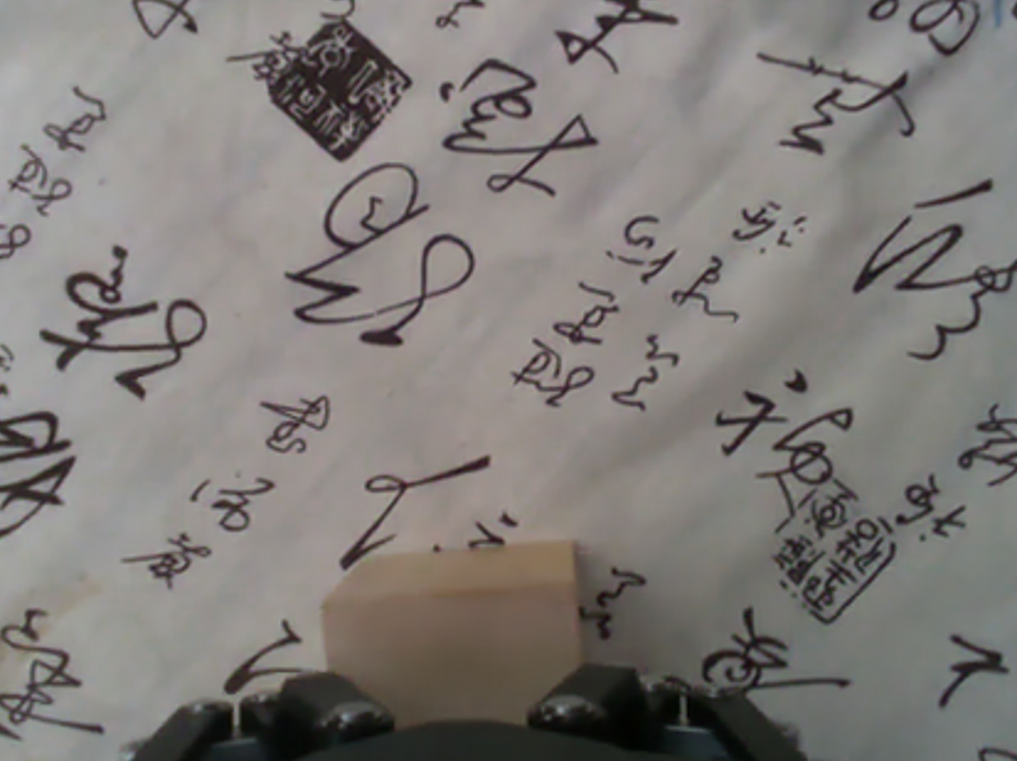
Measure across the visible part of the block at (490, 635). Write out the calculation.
True span: about 5.1 cm
Endpoints: (327, 649), (579, 628)
Span in pixels = sqrt((579 - 327)^2 + (649 - 628)^2) = 253 px
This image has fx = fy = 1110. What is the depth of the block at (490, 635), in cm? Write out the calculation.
Depth = focal length * true span / span in pixels = 1110 * 5.1 / 253 = 22.4 cm
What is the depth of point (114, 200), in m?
0.309
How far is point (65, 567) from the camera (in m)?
0.313
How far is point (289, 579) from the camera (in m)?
0.308
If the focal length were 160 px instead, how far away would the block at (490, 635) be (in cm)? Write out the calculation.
Depth = focal length * true span / span in pixels = 160 * 5.1 / 253 = 3.2 cm
